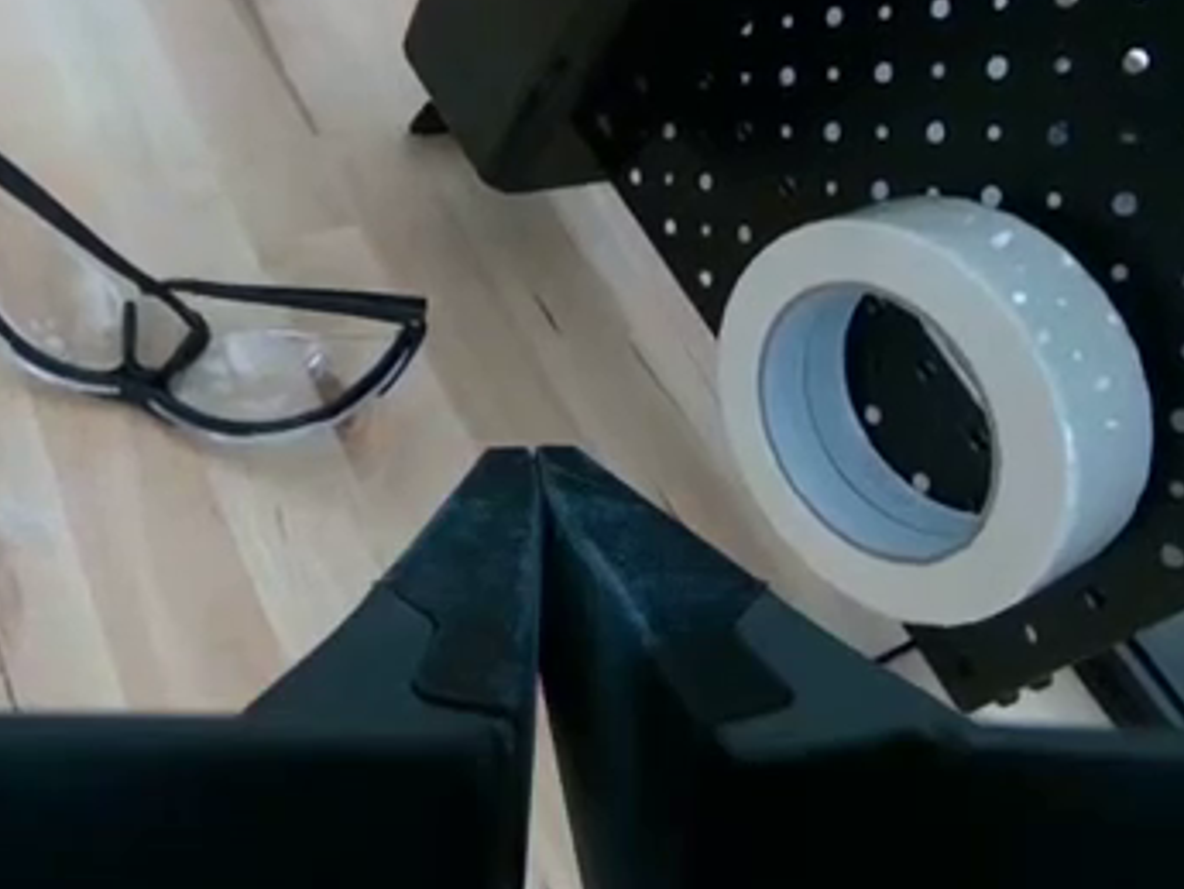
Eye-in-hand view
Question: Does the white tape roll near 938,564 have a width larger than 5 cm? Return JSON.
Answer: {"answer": true}

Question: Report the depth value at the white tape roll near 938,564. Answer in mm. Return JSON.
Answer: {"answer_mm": 294}

